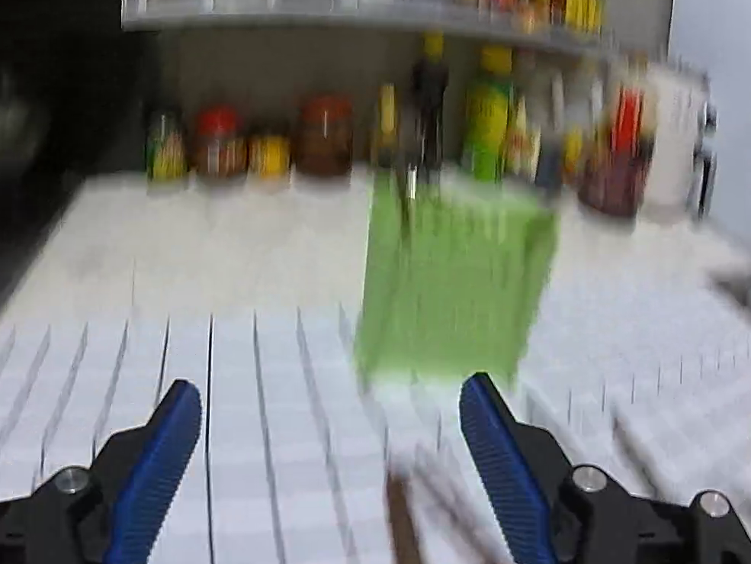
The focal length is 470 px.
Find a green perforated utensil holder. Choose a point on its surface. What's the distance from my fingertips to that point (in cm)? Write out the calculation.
Where the fingertips would meet: pixel (327, 393), depth ~ 13.1 cm
Green perforated utensil holder: pixel (450, 295), depth ~ 32.3 cm
Ahead = object depth - fingertip depth = 32.3 - 13.1 = 19.2 cm
Right of the fingertips ~ 8.6 cm
Down from the fingertips ~ -1.8 cm
Straight-line distance = sqrt(ahead**2 + right**2 + down**2) = sqrt(19.2**2 + 8.6**2 + (-1.8)**2) = 21.1 cm
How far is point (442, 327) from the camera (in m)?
0.337
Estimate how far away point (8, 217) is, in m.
0.547
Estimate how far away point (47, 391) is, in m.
0.318
